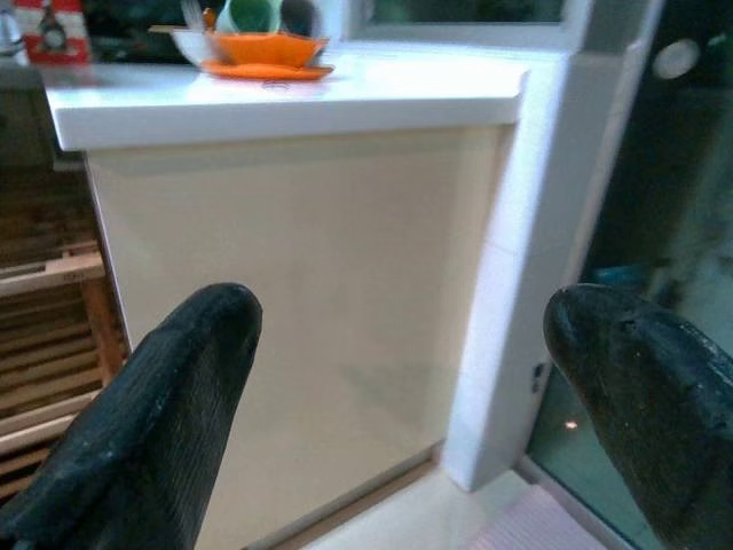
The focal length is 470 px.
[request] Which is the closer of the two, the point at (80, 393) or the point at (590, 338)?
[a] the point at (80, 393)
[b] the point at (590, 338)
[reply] [b] the point at (590, 338)
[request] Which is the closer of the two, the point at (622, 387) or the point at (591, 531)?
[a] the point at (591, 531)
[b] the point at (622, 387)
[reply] [b] the point at (622, 387)
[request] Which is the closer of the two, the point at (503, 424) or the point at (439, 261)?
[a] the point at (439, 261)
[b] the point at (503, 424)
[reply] [a] the point at (439, 261)
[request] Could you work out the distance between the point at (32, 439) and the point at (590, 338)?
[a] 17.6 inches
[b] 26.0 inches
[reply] [b] 26.0 inches
